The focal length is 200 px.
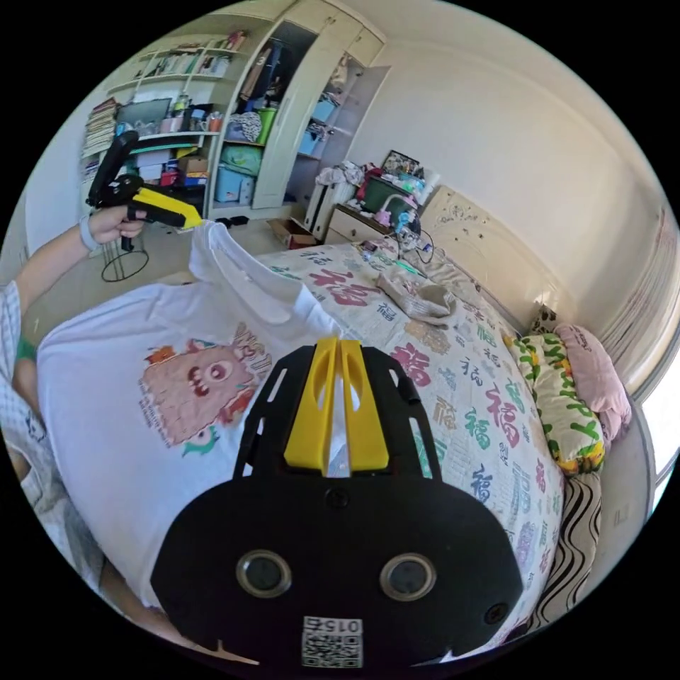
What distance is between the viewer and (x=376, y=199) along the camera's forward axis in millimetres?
1517

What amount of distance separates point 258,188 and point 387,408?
2501mm

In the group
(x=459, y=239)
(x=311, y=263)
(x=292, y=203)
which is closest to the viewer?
(x=311, y=263)

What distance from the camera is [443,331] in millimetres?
728

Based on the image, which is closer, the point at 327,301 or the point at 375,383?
the point at 375,383

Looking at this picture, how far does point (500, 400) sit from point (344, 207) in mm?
1818

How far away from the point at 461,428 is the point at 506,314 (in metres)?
1.71

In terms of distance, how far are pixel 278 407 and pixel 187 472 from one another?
286 mm

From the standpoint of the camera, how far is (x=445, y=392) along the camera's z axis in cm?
49.6

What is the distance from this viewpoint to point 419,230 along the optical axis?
1.55m

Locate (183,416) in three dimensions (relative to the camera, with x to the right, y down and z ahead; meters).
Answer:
(-0.251, 0.116, 0.249)

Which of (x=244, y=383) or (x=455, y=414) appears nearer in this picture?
(x=244, y=383)

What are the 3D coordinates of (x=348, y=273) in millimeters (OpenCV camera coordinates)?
(34, -275, 754)

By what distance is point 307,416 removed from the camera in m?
0.07

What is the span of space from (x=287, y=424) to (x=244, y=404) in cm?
28.0

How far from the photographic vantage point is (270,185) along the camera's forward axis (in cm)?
173.7

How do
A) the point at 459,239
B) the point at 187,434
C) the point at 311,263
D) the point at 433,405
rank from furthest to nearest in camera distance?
the point at 459,239 > the point at 311,263 > the point at 433,405 > the point at 187,434

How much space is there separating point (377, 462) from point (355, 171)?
2102 mm

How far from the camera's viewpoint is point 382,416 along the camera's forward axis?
7.2cm

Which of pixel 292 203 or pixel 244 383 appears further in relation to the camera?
pixel 292 203

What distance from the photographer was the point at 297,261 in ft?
2.24

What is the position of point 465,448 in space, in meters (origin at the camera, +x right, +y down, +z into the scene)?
(0.306, 0.254, 0.388)

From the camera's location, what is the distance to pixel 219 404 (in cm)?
28.6
